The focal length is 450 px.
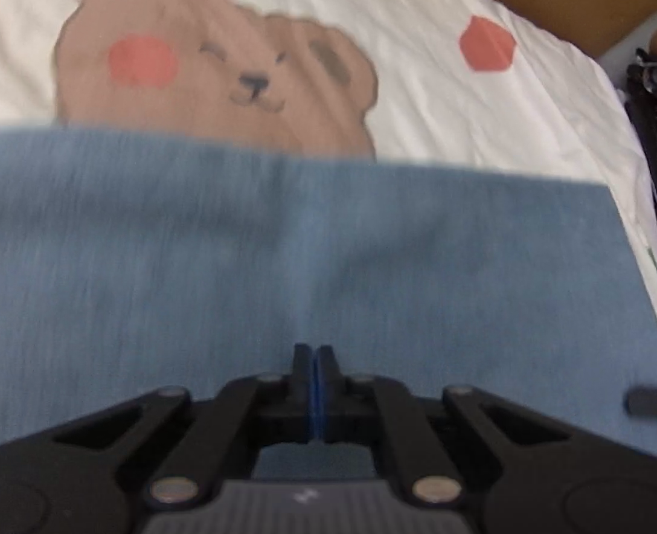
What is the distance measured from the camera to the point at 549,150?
0.299 m

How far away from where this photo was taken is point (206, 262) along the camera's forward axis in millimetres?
146

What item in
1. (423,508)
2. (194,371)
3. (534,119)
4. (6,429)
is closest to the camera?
(423,508)

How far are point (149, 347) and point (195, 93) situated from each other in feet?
0.423

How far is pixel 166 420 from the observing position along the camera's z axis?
81 millimetres

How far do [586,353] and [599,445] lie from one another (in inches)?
7.27

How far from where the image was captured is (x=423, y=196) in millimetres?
196

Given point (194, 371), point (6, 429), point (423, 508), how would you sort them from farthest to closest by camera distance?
1. point (194, 371)
2. point (6, 429)
3. point (423, 508)

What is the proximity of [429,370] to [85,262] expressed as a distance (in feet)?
0.450

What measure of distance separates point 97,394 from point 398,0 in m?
0.338

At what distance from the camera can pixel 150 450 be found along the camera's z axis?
0.072 m

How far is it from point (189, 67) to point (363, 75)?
0.343ft

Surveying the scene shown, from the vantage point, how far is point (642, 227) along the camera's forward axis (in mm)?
315

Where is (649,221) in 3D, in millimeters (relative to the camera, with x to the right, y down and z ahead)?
(289, -38, 325)

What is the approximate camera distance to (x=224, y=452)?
70 millimetres

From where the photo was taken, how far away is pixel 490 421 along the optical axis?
0.080 meters

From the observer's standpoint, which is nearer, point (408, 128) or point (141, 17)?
point (141, 17)

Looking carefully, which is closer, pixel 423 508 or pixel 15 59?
pixel 423 508

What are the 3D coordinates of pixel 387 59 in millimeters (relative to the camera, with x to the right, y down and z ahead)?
(40, -135, 269)

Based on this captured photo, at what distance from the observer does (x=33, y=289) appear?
4.44 inches

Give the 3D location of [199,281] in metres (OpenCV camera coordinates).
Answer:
(-0.043, 0.005, 0.145)

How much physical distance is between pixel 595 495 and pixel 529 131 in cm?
30.2
